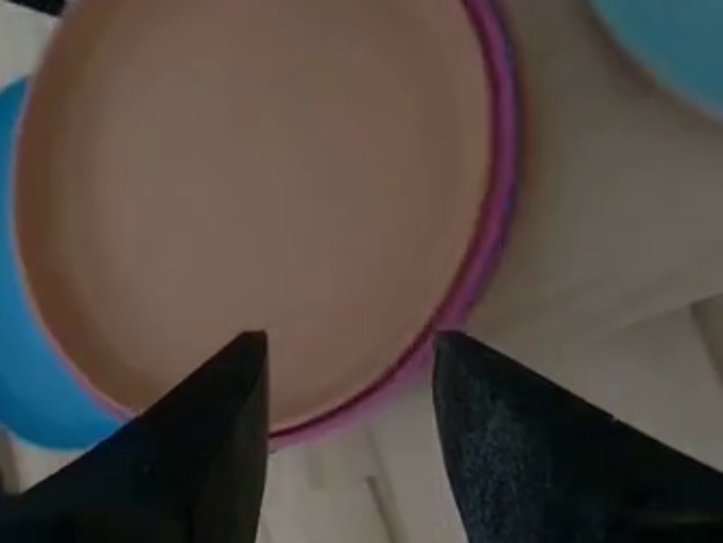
The estimated depth of the spot at column 313, row 406 from the camera is 22 cm.
The camera depth at the spot at column 280, row 134 is 24 cm.
The camera depth at the spot at column 263, row 117 is 24 cm.
The camera is separated from the spot at column 571, row 281 by 24 cm.
Of the spot at column 401, row 259 and the spot at column 394, row 442, the more remote from the camera is the spot at column 394, row 442.
